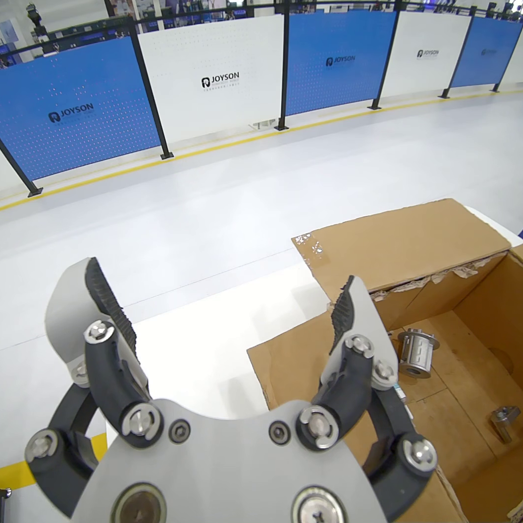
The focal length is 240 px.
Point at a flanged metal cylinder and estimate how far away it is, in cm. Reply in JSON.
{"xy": [415, 364], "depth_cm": 33.8}
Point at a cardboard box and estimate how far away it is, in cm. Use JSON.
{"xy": [437, 271], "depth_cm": 29.5}
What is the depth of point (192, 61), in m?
2.16
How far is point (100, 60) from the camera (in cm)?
194.3
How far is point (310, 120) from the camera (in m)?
2.95
